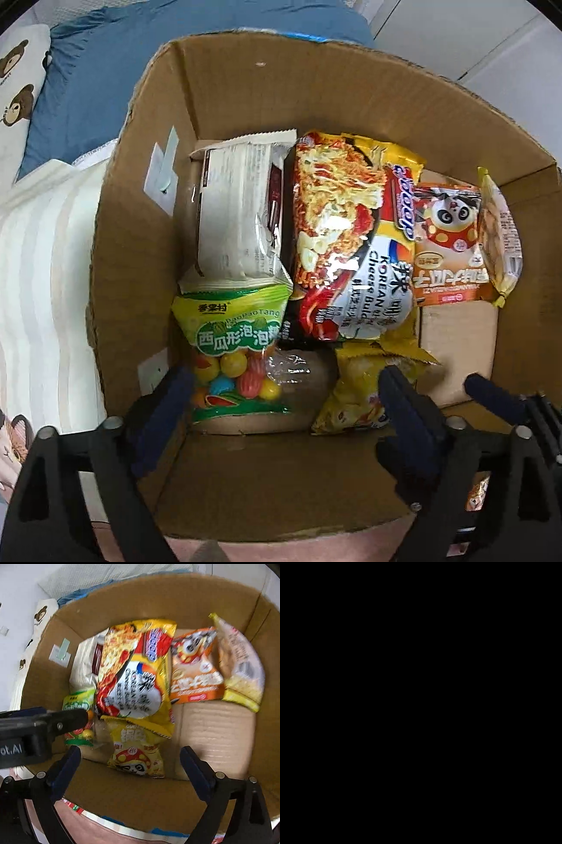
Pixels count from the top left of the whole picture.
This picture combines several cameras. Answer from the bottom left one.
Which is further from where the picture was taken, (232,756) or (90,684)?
(90,684)

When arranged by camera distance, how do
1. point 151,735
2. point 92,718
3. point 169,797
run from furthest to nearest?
1. point 92,718
2. point 151,735
3. point 169,797

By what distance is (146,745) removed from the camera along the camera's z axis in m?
0.139

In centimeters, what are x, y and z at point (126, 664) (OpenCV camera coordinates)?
(-1.6, -4.9, 15.9)

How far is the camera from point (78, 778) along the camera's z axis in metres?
0.122

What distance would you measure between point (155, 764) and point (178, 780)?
40 mm

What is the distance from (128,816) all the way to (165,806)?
34mm

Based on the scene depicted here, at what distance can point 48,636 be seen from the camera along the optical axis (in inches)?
6.16

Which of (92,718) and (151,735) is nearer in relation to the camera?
(151,735)

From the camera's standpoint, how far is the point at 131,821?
0.218ft

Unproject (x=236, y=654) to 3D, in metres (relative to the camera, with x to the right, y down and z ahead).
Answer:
(0.105, -0.054, 0.109)

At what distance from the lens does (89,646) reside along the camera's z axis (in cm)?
19.0

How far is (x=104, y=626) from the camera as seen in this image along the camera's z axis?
19.4 cm

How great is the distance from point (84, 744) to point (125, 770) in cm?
7.3

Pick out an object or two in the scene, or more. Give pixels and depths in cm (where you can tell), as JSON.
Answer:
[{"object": "green candy bag", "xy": [78, 704], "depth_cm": 18.0}, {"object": "yellow panda chip bag", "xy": [137, 751], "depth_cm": 14.1}, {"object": "cardboard box", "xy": [277, 715]}]

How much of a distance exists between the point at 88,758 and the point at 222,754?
0.193 metres

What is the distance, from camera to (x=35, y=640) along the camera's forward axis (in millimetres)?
711

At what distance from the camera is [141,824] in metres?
0.064
